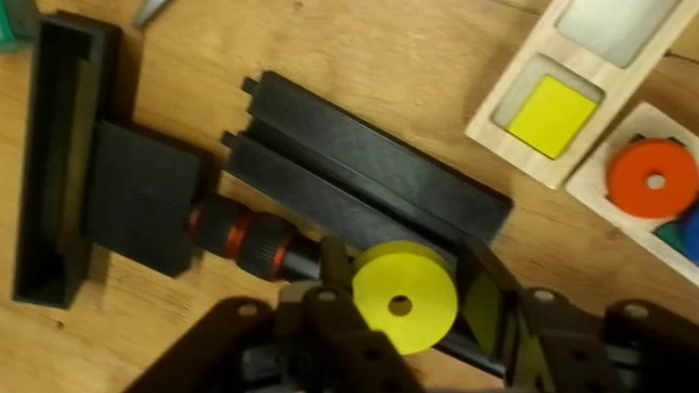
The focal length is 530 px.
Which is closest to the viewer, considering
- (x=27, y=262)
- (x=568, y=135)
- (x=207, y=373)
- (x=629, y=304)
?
(x=207, y=373)

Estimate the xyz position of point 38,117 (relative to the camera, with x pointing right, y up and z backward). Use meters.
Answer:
(-0.193, 0.050, -0.318)

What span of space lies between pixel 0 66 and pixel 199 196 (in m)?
0.178

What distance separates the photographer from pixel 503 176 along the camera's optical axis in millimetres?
297

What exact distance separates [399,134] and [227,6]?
0.124m

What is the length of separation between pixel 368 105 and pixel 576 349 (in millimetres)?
217

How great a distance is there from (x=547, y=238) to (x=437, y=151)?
0.251 ft

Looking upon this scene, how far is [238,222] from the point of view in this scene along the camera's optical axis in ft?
0.988

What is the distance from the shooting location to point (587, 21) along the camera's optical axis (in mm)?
264

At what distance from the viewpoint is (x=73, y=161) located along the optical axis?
13.22 inches

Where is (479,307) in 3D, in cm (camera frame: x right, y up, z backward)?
(3.6, -3.1, -15.1)

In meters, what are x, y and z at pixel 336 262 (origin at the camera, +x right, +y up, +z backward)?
(-0.004, -0.018, -0.147)

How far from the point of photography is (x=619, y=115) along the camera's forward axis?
275 millimetres

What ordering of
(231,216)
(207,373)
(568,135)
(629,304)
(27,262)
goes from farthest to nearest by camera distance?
(27,262) > (231,216) > (568,135) > (629,304) > (207,373)

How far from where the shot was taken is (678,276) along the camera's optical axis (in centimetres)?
29.0

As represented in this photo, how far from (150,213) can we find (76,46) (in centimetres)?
11.3

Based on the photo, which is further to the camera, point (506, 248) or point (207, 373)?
point (506, 248)

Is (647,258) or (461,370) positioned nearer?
(647,258)

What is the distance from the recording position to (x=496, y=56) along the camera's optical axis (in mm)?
281

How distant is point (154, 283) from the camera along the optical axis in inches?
14.51

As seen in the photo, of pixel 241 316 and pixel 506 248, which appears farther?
pixel 506 248

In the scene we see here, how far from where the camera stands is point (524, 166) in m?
0.281

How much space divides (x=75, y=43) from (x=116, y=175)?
8.5 centimetres
